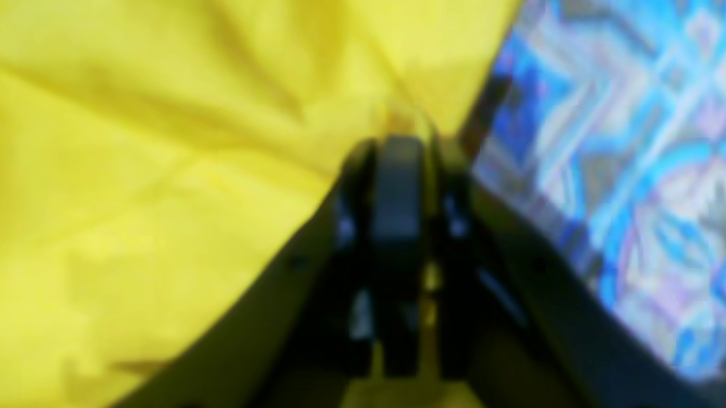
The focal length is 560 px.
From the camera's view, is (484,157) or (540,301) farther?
(484,157)

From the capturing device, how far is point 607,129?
0.156 m

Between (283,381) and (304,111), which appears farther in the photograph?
(304,111)

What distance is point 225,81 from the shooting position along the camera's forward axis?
0.461 feet

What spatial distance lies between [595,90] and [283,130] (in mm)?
89

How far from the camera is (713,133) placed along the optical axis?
0.157 meters

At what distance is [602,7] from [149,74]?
0.408 feet

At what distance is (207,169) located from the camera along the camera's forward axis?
0.143 m

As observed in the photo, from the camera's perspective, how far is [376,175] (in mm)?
100

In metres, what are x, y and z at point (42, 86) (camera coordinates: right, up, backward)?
(-0.076, 0.028, -0.141)

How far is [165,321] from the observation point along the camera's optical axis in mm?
140

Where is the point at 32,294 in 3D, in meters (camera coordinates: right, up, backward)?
(-0.078, -0.022, -0.141)

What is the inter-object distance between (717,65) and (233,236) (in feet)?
0.481

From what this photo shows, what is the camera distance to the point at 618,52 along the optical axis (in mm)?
157

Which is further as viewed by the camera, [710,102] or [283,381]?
[710,102]

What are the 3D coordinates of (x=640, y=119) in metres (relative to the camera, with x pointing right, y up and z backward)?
(0.081, 0.025, -0.156)

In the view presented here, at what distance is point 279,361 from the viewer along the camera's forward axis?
6.6 cm

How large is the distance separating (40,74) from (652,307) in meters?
0.172

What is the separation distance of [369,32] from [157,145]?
0.060 meters

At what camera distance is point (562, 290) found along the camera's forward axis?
2.92 inches

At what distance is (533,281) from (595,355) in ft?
0.051
